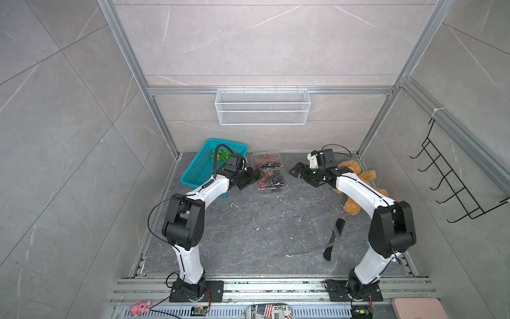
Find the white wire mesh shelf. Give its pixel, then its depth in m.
(230, 109), 0.955 m
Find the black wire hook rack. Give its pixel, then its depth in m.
(460, 188), 0.632 m
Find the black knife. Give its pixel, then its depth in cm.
(340, 223), 94.7 cm
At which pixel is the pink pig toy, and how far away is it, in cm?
(136, 309), 69.3 cm
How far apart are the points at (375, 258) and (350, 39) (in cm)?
81.6
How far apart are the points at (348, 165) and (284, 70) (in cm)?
58.3
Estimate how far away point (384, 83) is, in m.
0.926
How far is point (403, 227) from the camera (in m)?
0.507
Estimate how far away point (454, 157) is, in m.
0.679
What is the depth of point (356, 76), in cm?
90.2
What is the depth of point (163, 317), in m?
0.705
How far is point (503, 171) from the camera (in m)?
0.524
